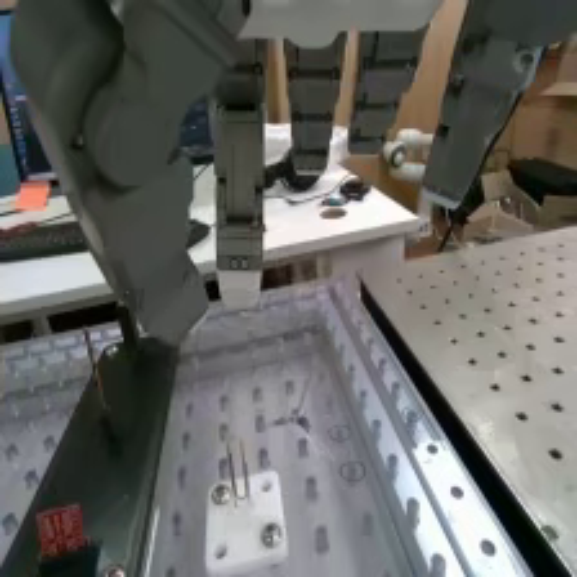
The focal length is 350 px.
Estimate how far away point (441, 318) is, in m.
0.32
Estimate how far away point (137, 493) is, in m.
0.20
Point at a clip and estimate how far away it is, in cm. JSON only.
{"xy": [245, 472], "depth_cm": 19.9}
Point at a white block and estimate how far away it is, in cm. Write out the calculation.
Position in the image: (245, 526)
Endpoints: (208, 529), (285, 518)
Apparent size = sqrt((285 - 208)^2 + (529 - 518)^2) = 78 px
Actual size ≈ 3.9 cm
Distance from the camera = focal length * actual size / apparent size = 350 * 3.9 / 78 = 17.5 cm
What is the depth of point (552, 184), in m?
1.93
